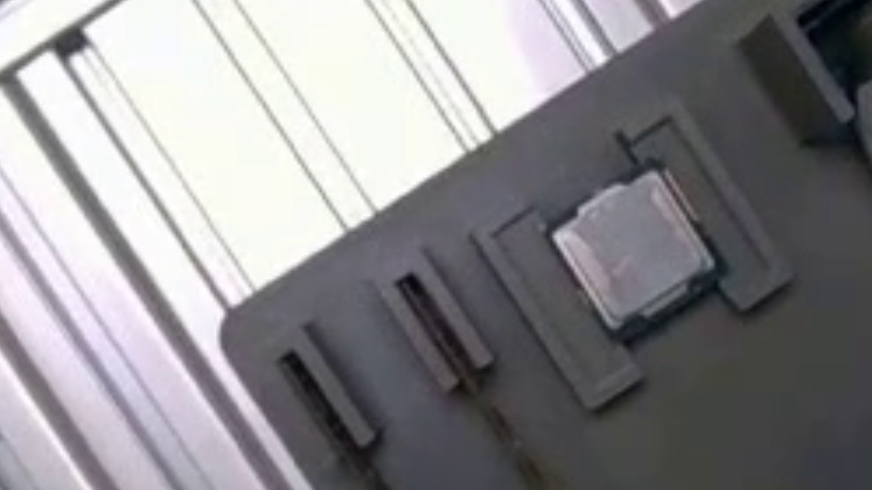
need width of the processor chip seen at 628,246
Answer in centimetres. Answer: Around 3.3 centimetres
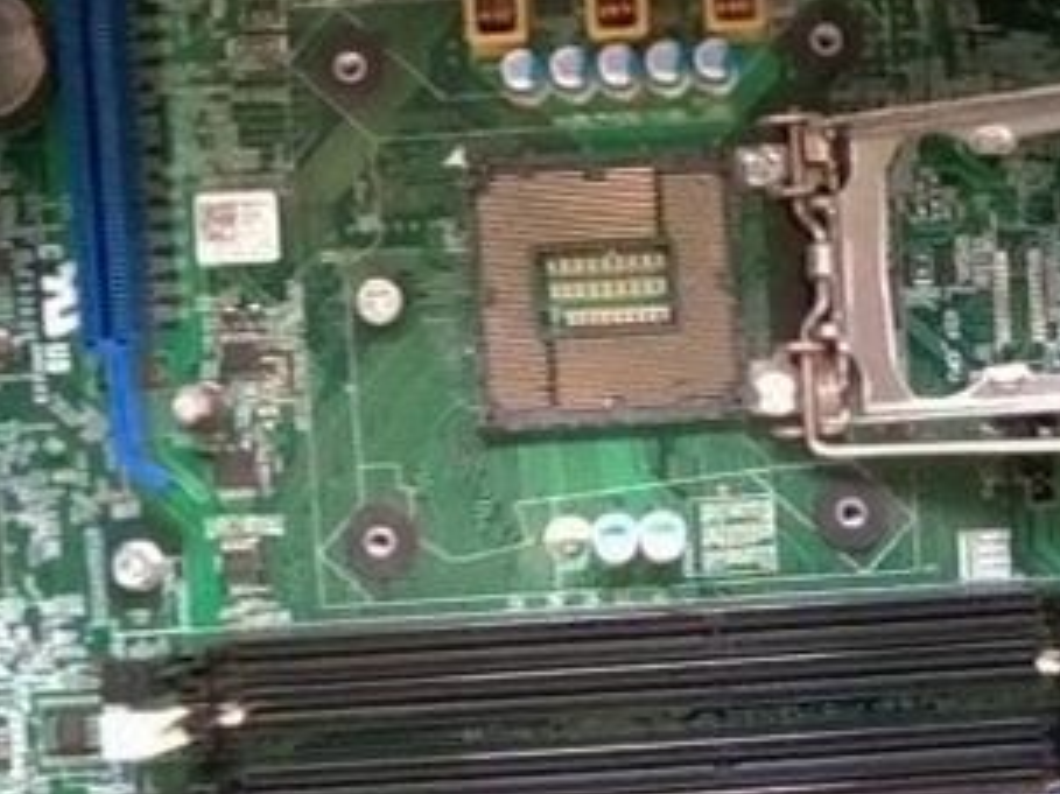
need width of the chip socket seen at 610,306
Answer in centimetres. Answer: Around 4.0 centimetres
